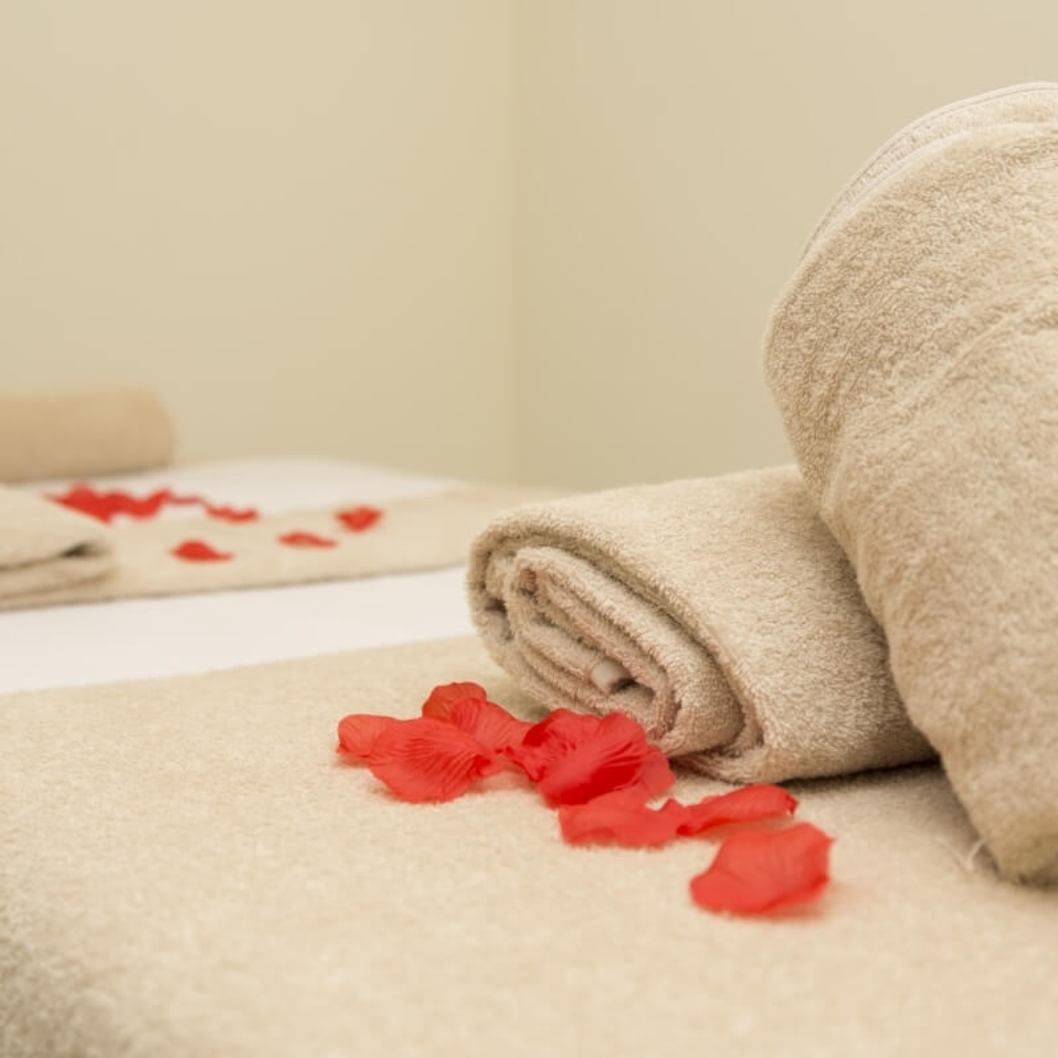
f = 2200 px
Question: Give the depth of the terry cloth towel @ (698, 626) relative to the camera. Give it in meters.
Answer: 0.774

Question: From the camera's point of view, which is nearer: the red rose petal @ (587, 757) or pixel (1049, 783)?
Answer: pixel (1049, 783)

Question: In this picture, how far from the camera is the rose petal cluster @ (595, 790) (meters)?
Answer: 0.752

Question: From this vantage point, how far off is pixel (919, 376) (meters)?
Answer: 0.740

